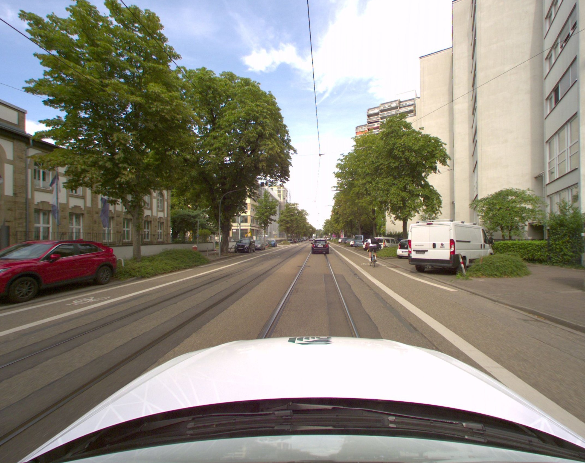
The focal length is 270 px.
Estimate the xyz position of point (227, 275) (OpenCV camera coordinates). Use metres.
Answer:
(-2.73, 1.83, 11.36)

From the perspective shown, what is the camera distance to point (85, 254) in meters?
9.52

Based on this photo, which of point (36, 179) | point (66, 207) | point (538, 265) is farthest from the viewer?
point (66, 207)

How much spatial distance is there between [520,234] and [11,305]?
24192 millimetres

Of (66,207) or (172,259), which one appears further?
(66,207)

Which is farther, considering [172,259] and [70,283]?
[172,259]

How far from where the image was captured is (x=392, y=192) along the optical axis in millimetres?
20287

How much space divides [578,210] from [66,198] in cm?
3175

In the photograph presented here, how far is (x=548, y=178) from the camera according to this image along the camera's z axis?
17.4m

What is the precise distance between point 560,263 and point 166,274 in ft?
63.3

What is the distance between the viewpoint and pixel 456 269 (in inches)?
424

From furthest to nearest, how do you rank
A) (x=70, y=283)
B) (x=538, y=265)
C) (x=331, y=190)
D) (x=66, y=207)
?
(x=331, y=190), (x=66, y=207), (x=538, y=265), (x=70, y=283)

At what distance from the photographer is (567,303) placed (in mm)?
5476

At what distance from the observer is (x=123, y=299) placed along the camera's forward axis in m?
7.15

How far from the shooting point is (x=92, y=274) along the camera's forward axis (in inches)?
385

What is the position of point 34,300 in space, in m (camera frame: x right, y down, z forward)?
(-7.14, 1.89, 7.74)

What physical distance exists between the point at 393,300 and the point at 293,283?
11.2 ft

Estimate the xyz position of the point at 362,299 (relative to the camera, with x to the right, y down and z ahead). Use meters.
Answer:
(1.76, 1.65, 6.45)

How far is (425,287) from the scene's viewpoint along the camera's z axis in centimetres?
818

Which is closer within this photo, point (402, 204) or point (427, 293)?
point (427, 293)

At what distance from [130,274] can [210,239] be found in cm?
2078

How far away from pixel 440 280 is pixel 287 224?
63.6 m

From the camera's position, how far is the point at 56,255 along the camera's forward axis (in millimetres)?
9174
